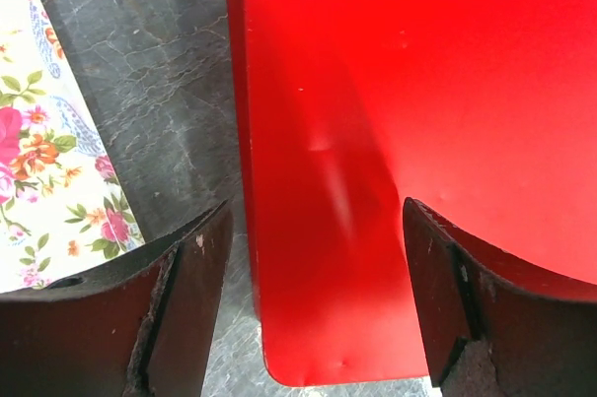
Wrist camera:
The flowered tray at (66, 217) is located 5 in from the end effector's fingertips.
